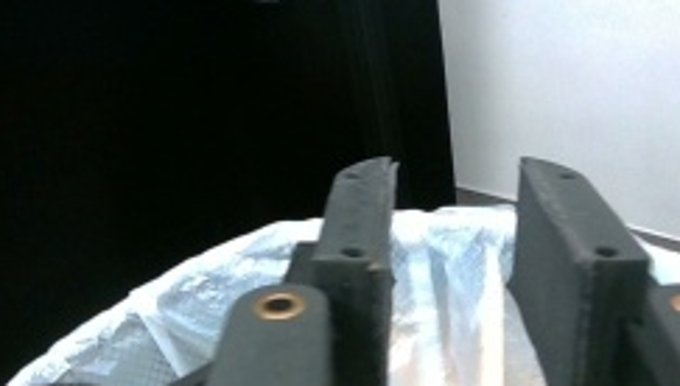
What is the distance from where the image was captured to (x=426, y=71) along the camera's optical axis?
1.445m

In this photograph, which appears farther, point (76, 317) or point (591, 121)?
point (591, 121)

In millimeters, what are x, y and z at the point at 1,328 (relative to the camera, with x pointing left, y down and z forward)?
(627, 252, 1214)

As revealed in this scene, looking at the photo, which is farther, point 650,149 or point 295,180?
point 295,180

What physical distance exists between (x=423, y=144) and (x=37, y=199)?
33.80 inches

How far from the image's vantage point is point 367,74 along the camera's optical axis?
1.444 m

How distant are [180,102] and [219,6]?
22.7cm

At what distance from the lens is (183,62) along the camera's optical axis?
1.333 m

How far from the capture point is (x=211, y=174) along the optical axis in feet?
4.774

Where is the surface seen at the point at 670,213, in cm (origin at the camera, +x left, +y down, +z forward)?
(-83.3, 5.4, 145.5)

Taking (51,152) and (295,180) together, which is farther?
(295,180)

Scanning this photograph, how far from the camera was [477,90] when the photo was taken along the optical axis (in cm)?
169.3

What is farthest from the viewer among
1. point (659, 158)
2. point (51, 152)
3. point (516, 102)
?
point (516, 102)

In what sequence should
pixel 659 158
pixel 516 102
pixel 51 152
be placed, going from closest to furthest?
pixel 51 152 < pixel 659 158 < pixel 516 102

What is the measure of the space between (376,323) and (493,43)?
1.608 meters

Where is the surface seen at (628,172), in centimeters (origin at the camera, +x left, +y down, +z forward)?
(-73.6, -5.3, 148.1)

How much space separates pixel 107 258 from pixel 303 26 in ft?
2.259

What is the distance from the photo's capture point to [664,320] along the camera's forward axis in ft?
0.222

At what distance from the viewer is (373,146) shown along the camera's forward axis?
1.547m

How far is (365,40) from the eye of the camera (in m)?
1.411

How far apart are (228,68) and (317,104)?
258 mm

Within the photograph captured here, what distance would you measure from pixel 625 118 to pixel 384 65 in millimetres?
604

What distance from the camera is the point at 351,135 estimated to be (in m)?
1.578
